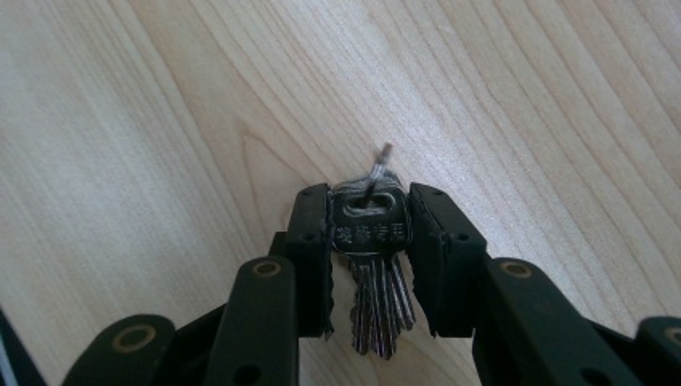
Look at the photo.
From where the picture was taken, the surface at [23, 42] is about 12 cm away.
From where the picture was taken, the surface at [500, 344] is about 7 cm away.
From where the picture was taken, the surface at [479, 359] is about 7 cm away.
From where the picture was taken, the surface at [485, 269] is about 7 cm away.
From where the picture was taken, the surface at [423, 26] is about 12 cm away.
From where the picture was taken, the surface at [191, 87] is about 12 cm away.
